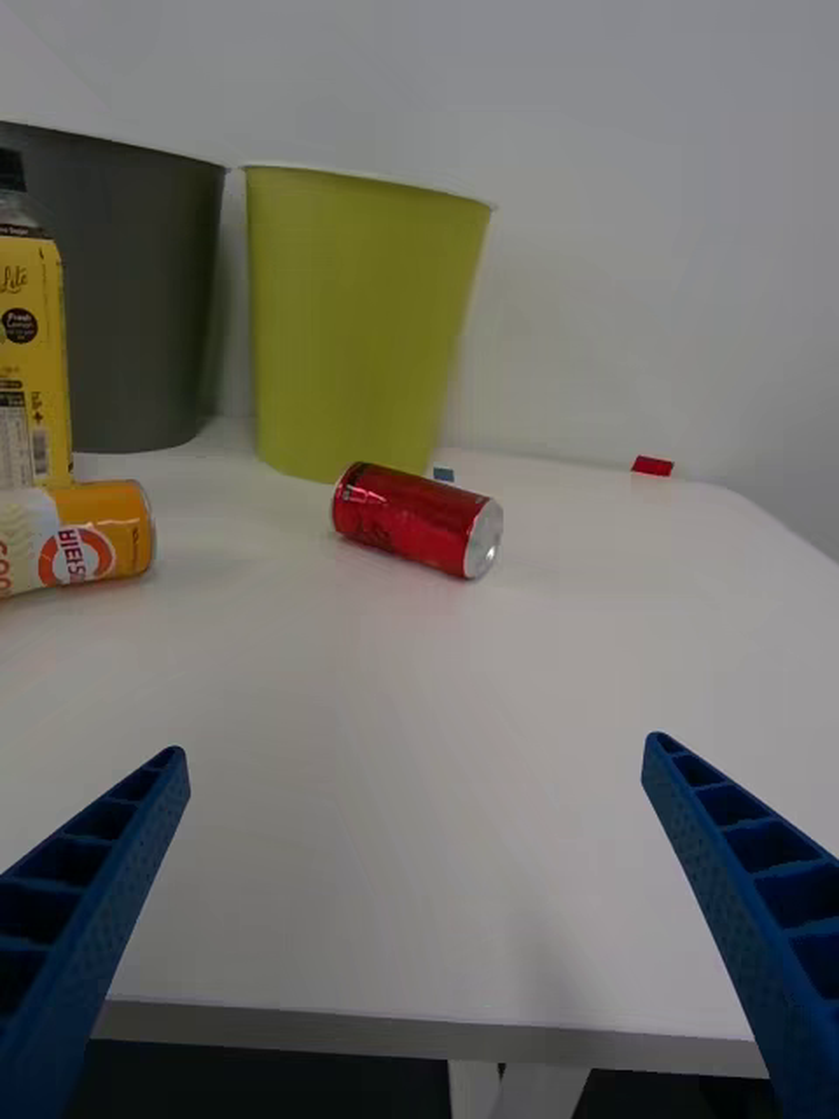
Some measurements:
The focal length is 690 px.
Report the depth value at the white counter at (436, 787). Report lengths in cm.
~26.7 centimeters
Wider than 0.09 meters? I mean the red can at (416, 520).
no
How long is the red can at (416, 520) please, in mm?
~113 millimeters
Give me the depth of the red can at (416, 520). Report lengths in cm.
~43.1 centimeters
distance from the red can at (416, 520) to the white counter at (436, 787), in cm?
~20.0 centimeters
